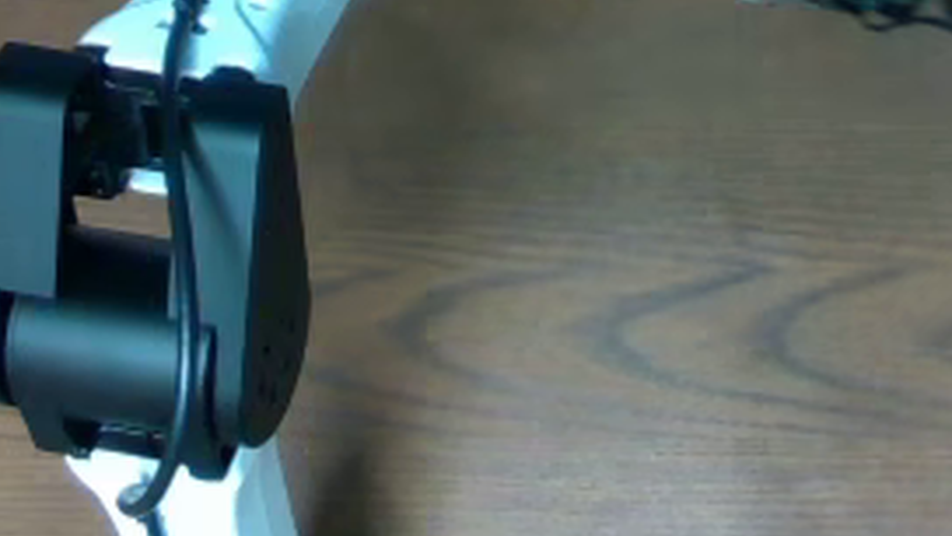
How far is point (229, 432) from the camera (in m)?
0.504
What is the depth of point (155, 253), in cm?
52.0
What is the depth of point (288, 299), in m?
0.533
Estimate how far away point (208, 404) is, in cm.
49.9
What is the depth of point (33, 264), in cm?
49.6
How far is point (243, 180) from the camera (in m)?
0.481
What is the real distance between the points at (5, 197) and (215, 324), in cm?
7.5
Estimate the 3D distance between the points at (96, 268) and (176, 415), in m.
0.054
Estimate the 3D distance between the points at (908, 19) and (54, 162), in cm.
50.5
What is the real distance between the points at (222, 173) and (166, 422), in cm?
8.8
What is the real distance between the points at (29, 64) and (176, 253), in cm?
7.5
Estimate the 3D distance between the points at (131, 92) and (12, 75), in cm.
3.5
